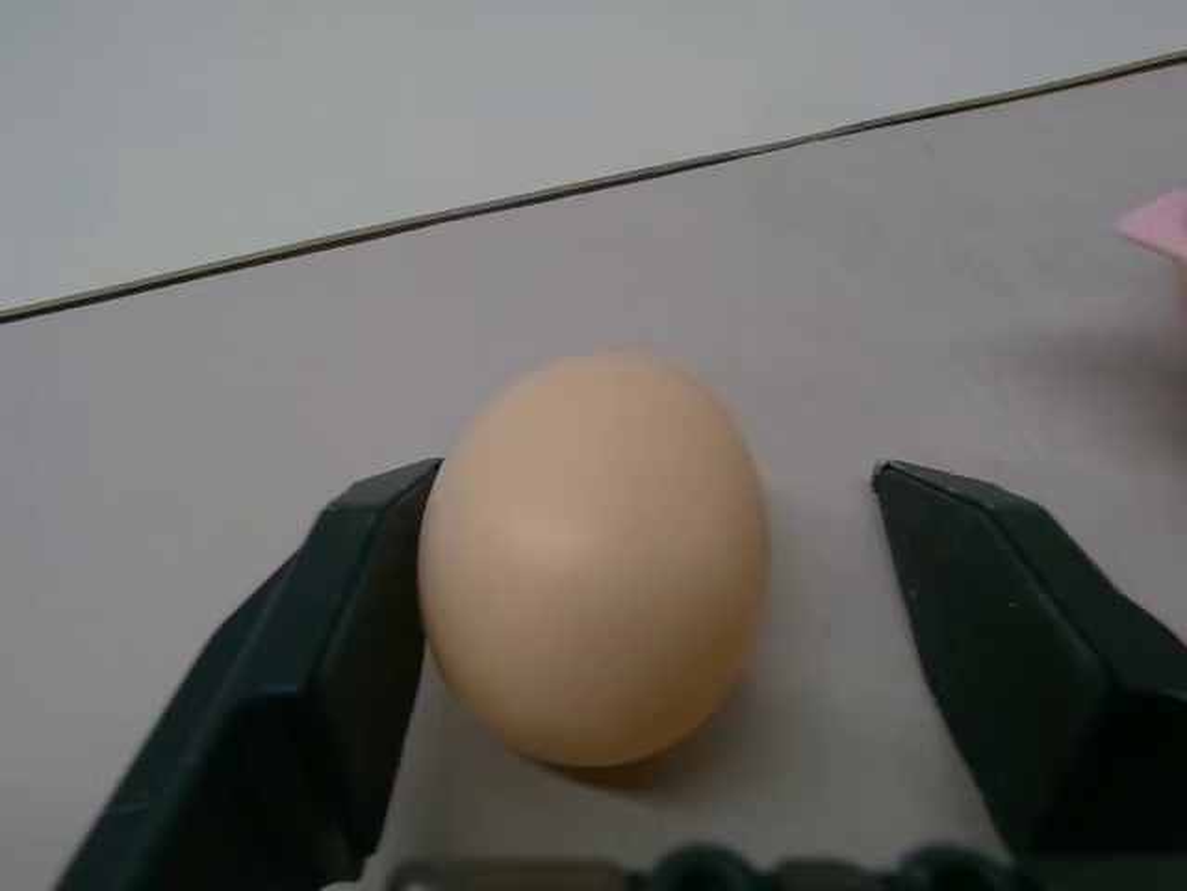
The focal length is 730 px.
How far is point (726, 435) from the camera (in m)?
0.07
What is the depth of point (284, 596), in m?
0.07
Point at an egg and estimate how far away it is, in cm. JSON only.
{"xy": [596, 546], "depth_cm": 6.4}
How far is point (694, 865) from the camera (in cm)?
7.4
